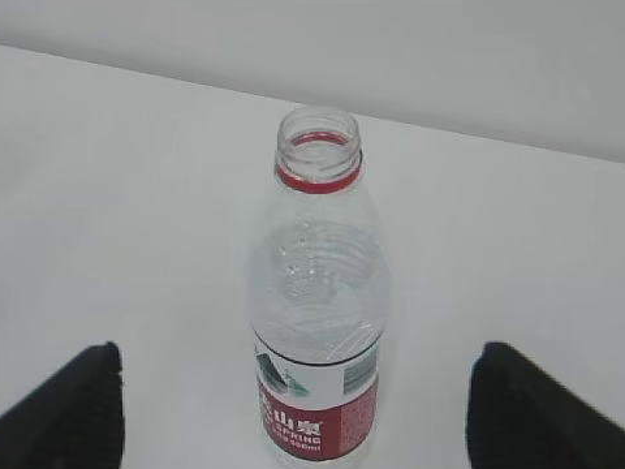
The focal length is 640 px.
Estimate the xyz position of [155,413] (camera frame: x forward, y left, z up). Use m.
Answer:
(0.392, 0.096, -0.110)

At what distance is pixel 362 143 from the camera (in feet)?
1.891

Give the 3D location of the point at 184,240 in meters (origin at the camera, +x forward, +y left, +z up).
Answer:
(0.495, 0.100, -0.005)

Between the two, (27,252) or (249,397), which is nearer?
(249,397)

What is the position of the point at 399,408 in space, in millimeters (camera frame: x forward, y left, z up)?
(394, -53, -107)

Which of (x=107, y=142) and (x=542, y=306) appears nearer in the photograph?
(x=542, y=306)

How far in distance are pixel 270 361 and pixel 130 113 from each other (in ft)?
1.318

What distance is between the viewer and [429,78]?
573mm

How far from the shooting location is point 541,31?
51.2 cm

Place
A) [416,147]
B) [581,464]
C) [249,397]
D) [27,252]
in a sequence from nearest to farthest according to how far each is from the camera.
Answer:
[581,464] → [249,397] → [27,252] → [416,147]

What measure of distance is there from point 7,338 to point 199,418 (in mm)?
150

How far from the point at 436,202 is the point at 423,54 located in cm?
13.6

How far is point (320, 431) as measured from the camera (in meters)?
0.312

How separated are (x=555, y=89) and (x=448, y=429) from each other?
0.310 m

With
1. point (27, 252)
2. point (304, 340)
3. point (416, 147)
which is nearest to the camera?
point (304, 340)

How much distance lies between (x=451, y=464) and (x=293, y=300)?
0.179 metres

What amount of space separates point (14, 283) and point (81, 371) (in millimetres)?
412

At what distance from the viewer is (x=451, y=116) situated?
593 millimetres

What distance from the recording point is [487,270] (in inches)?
18.52

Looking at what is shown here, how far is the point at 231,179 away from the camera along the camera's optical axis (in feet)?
1.785

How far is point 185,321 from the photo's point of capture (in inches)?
17.34

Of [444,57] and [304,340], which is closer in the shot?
[304,340]

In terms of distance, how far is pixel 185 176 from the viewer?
548mm
